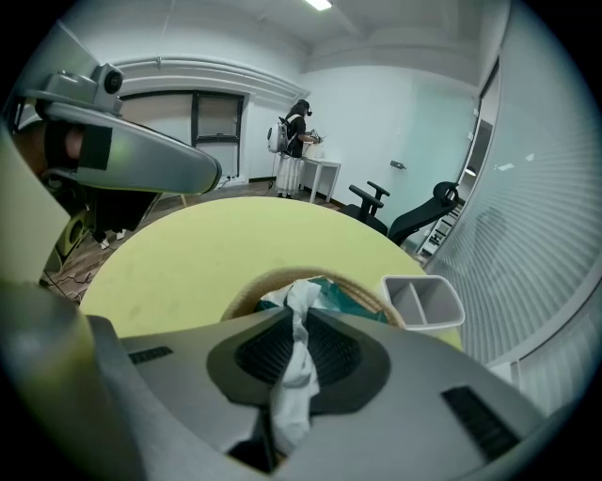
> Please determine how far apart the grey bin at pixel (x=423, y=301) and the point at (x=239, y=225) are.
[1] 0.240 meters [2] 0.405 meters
2
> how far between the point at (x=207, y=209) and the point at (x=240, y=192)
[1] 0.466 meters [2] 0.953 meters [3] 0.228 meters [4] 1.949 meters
4
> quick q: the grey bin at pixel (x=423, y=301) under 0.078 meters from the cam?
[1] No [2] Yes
1
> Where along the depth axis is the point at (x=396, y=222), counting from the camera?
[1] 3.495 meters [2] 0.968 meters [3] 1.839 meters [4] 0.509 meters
2
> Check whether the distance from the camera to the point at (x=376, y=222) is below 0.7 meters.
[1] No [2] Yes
1
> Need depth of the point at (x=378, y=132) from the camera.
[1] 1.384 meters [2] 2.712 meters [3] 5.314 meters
1
